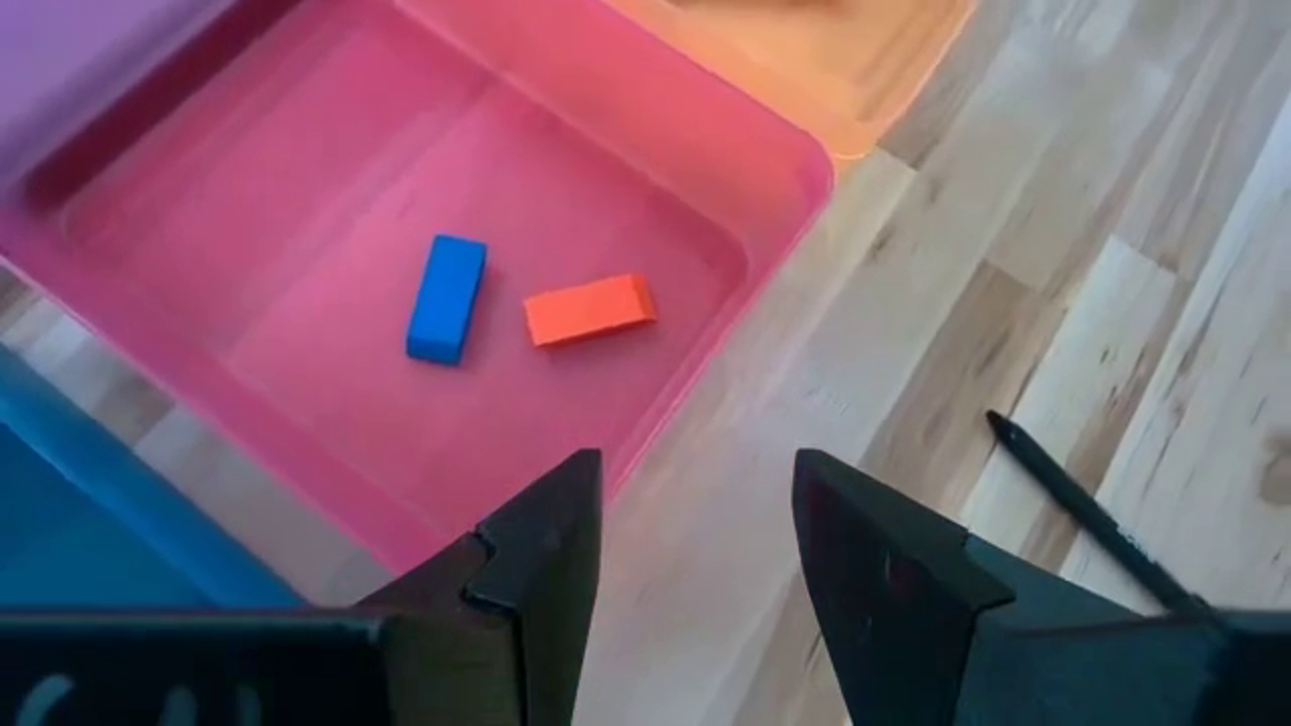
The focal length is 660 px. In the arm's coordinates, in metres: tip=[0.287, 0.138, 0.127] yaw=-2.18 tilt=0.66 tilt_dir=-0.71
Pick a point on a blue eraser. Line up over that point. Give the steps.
Blue eraser: pixel (454, 265)
Where the gripper would land: (648, 535)
Offset right in the image ≈ -0.077 m
Offset up in the image ≈ 0.101 m
Image right, in the arm's axes = (cos(yaw), sin(yaw)) = (cos(-2.18), sin(-2.18)) = (-0.572, -0.820)
Image up, in the arm's axes = (-sin(yaw), cos(yaw)) = (0.820, -0.572)
Move = offset right · image right + offset up · image up = -0.077 · (-0.572, -0.820) + 0.101 · (0.820, -0.572) = (0.127, 0.005) m
Target = tip + move = (0.287, 0.138) + (0.127, 0.005) = (0.414, 0.143) m
Distance to move = √(0.127² + 0.005²) = 0.127 m
Lined up before moving (within 0.02 m)? 0.127 ≥ 0.02, so no
